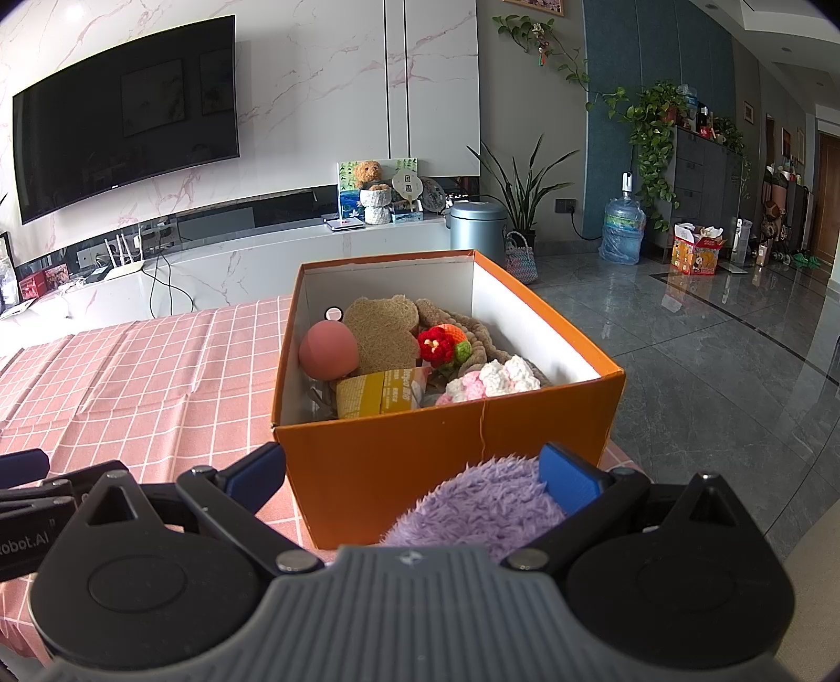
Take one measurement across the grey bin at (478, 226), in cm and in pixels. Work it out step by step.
Actual size ≈ 22.7 cm
Edges: (449, 234), (504, 234)
Size in the image = 504 - 449 = 55 px
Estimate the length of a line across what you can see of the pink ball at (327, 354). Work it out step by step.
Actual size ≈ 5.1 cm
Edges: (322, 320), (332, 380)
Size in the image = √((332 - 322)² + (380 - 320)²) = 61 px
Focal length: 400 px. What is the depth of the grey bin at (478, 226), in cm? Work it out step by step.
Depth = focal length × actual size / size in the image = 400 × 22.7 / 55 = 165.1 cm
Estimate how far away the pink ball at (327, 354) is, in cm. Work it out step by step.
Depth = focal length × actual size / size in the image = 400 × 5.1 / 61 = 33.4 cm
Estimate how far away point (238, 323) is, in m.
0.57
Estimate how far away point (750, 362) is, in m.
1.16
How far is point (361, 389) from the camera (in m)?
0.31
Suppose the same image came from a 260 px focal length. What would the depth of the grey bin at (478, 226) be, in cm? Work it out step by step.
Depth = focal length × actual size / size in the image = 260 × 22.7 / 55 = 107.3 cm
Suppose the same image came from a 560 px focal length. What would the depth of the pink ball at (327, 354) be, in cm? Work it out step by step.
Depth = focal length × actual size / size in the image = 560 × 5.1 / 61 = 46.8 cm
